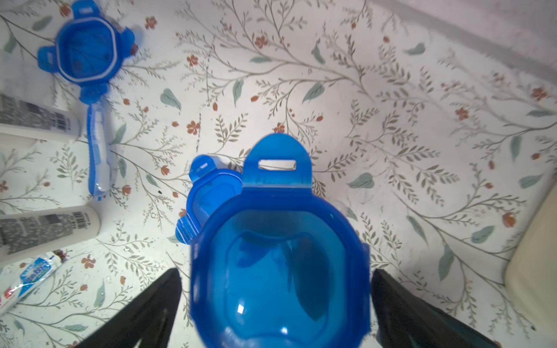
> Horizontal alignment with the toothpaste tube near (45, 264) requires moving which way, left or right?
Left.
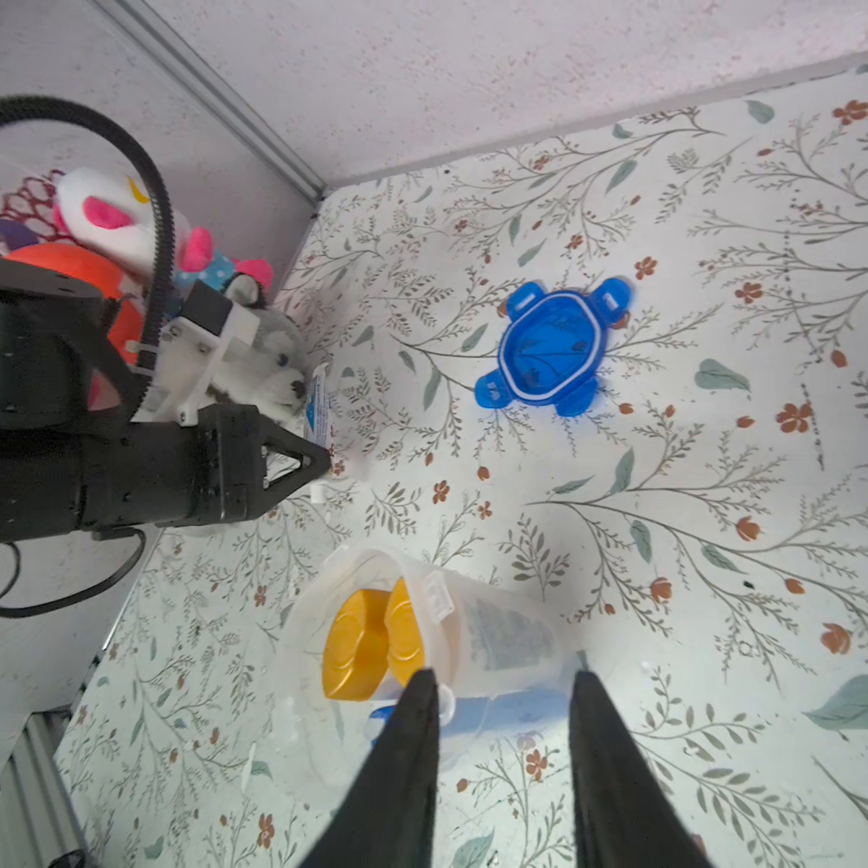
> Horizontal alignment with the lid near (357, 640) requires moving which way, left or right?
Left.
